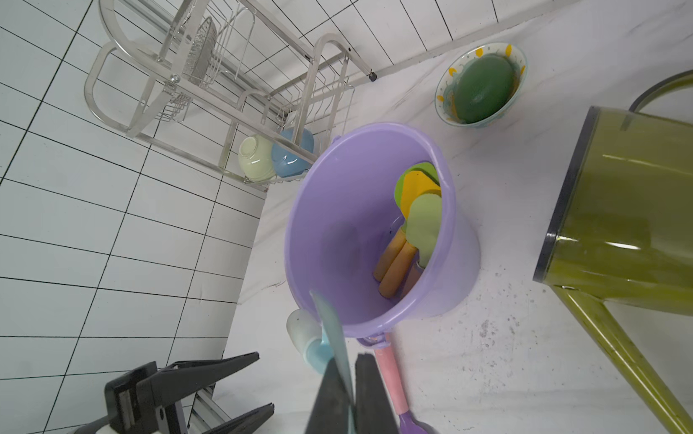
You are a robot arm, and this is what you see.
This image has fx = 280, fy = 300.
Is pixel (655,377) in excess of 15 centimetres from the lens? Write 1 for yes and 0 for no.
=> 1
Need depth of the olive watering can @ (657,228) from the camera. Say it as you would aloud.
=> twenty-one centimetres
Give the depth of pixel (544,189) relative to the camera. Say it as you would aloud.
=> thirty-five centimetres
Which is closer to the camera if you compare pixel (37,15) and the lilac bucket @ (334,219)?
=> the lilac bucket @ (334,219)
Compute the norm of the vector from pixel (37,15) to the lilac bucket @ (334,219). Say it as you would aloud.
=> sixty-one centimetres
